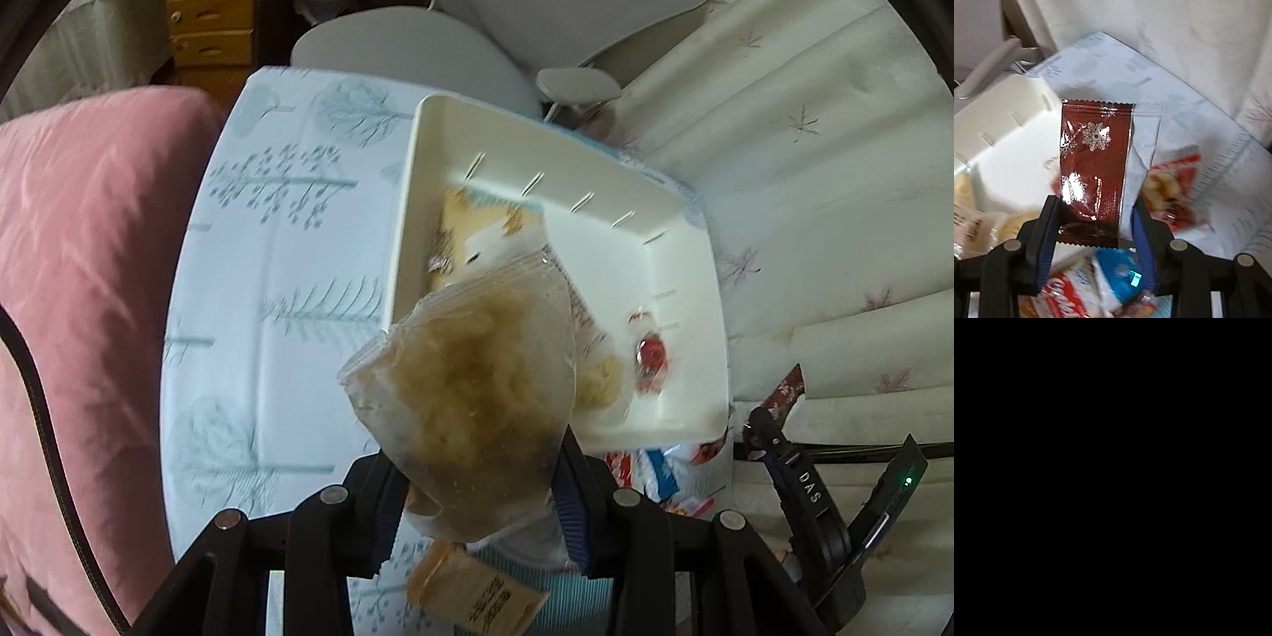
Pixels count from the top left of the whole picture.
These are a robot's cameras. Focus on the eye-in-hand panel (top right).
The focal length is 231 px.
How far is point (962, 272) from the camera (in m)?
0.064
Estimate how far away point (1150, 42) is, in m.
0.363
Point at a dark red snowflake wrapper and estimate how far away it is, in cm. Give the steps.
Position in the image: (1093, 168)
Edge pixels: (1060, 171), (1124, 176)
Apparent span = √((1124 - 1060)² + (176 - 171)²) = 64 px
Actual span ≈ 3.2 cm
Distance from the camera = focal length × actual span / apparent span = 231 × 3.2 / 64 = 11.6 cm
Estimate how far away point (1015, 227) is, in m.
0.220
